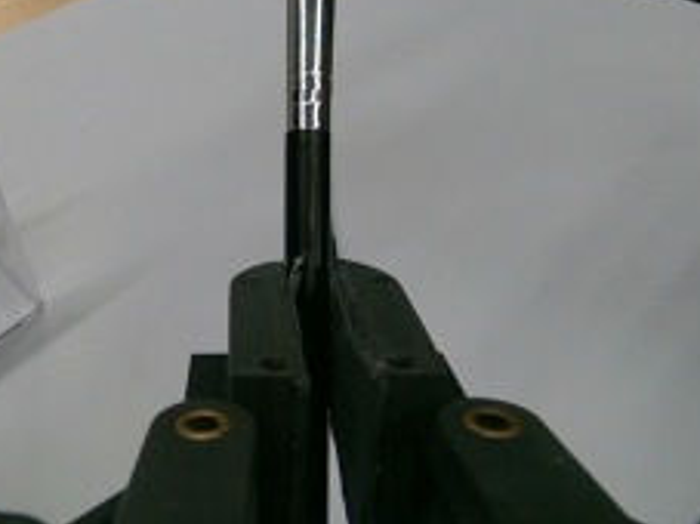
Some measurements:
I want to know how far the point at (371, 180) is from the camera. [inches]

13.0

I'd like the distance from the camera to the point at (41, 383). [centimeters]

23.5

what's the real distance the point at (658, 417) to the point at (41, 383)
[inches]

8.8

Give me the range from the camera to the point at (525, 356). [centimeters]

26.7

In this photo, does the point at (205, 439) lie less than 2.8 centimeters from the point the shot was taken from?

No

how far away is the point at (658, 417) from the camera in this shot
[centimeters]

25.4

